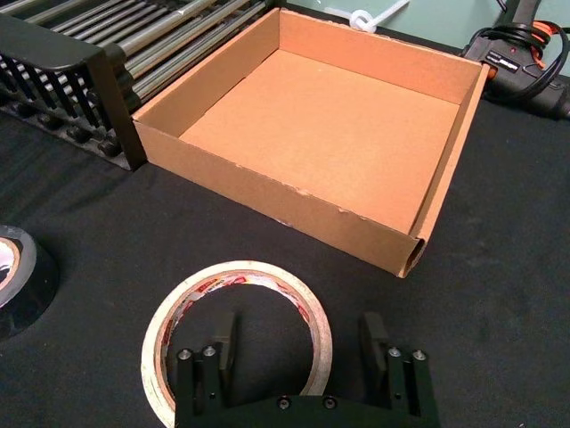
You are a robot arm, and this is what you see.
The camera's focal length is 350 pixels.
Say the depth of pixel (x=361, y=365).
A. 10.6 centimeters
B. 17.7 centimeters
B
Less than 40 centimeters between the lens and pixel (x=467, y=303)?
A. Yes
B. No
A
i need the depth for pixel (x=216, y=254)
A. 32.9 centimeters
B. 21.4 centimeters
B
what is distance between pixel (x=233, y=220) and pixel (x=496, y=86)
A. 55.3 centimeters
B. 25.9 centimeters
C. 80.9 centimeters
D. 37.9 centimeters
B
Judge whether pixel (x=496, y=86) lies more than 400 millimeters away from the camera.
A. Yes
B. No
B
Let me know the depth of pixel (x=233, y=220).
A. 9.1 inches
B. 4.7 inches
A
